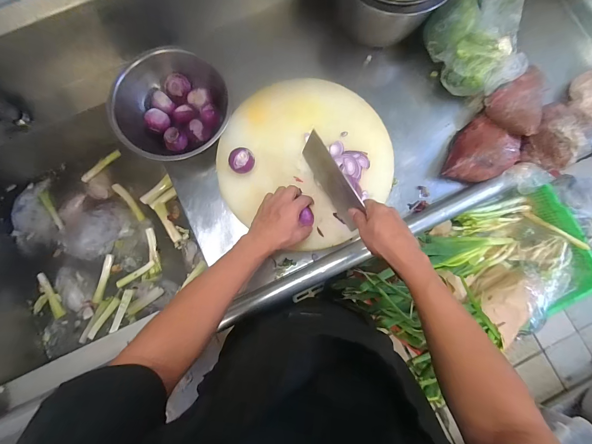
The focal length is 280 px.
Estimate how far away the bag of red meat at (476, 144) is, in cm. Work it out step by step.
Edges: (447, 153), (520, 153)
True size ≈ 16.5 cm
Size in pixels = 520 - 447 = 73 px
Depth = focal length * true size / size in pixels = 280 * 16.5 / 73 = 63.3 cm
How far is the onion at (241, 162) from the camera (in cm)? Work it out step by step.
Edges: (228, 160), (255, 160)
True size ≈ 5.3 cm
Size in pixels = 255 - 228 = 27 px
Depth = focal length * true size / size in pixels = 280 * 5.3 / 27 = 55.0 cm
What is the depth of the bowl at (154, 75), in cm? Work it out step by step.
Edges: (106, 104), (228, 104)
True size ≈ 26.7 cm
Size in pixels = 228 - 106 = 122 px
Depth = focal length * true size / size in pixels = 280 * 26.7 / 122 = 61.3 cm
